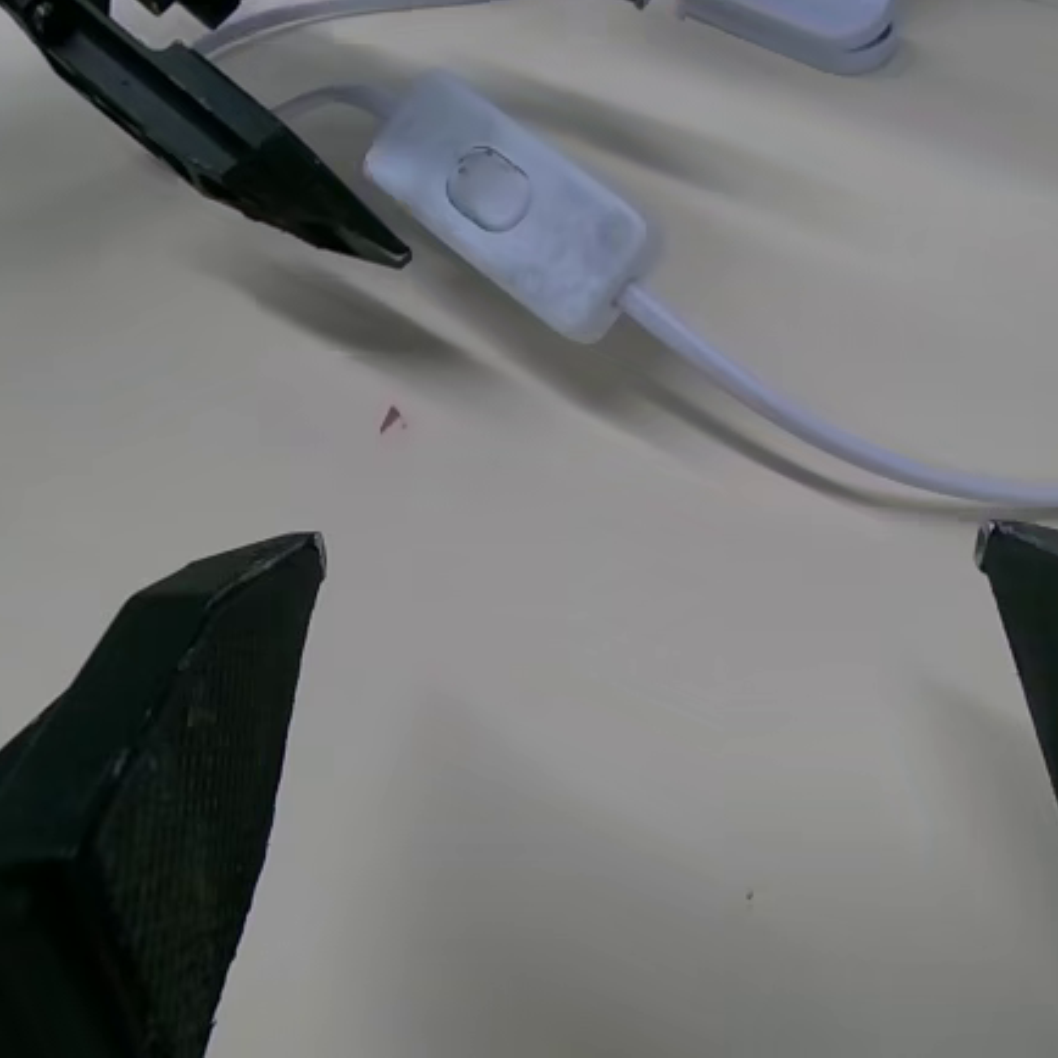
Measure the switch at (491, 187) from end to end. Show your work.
Real size ~ 1.2 cm
Endpoints: (468, 215), (512, 164)
Size in pixels = sqrt((512 - 468)**2 + (215 - 164)**2) = 67 px
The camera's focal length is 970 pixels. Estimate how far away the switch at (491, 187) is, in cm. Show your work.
Distance = focal length * real size / size in pixels = 970 * 1.2 / 67 = 17.4 cm
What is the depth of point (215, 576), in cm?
8.3
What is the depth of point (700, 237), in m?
0.228
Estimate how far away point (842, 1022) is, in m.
0.114
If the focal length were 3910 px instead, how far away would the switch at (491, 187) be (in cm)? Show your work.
Distance = focal length * real size / size in pixels = 3910 * 1.2 / 67 = 70.0 cm
